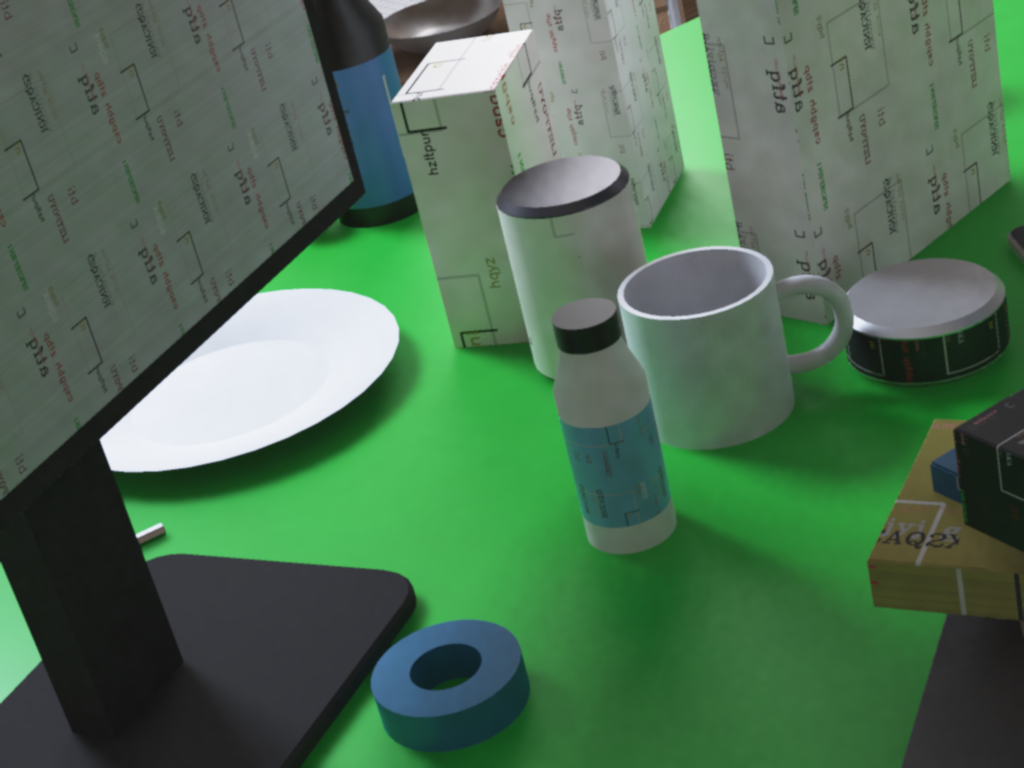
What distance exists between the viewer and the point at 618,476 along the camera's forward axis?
0.849 meters

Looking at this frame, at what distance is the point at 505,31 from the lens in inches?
96.82

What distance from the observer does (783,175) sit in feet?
3.246

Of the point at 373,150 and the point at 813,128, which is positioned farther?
the point at 373,150

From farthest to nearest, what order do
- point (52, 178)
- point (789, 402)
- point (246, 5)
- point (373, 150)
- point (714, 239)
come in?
point (373, 150)
point (714, 239)
point (789, 402)
point (246, 5)
point (52, 178)

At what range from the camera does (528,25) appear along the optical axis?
114.3 centimetres

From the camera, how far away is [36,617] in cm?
79.0

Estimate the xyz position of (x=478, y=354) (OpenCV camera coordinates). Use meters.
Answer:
(-0.020, -0.017, 1.086)

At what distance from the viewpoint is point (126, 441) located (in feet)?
3.506

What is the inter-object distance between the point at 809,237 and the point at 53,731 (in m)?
0.469

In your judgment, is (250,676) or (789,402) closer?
(250,676)

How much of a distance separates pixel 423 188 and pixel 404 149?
2.5 centimetres

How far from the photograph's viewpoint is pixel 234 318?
3.871 ft

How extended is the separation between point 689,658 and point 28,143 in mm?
349

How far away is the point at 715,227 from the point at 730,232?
15mm

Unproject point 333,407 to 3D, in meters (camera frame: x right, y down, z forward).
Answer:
(-0.100, 0.013, 1.033)

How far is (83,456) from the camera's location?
2.585 ft

